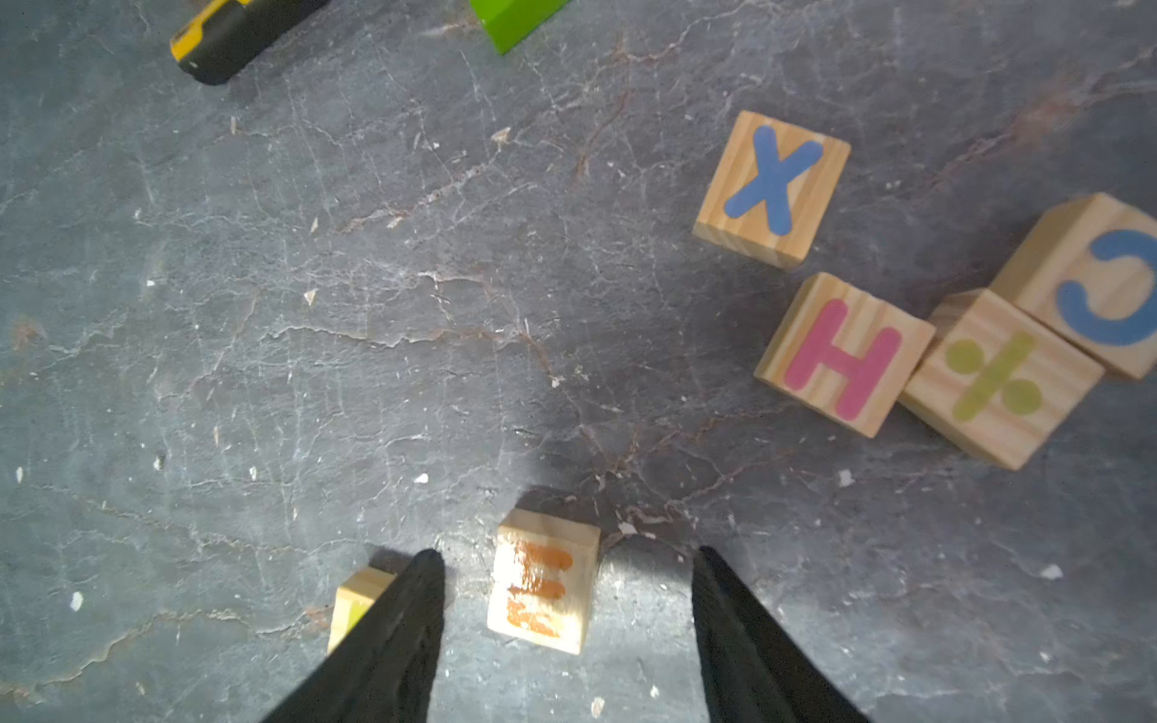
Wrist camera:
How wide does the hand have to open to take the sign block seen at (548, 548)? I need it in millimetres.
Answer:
30
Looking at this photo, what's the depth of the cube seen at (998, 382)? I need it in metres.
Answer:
0.098
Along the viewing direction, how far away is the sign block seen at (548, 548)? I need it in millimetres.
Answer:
119
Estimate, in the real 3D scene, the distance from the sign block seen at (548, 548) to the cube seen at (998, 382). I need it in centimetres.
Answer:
12.2
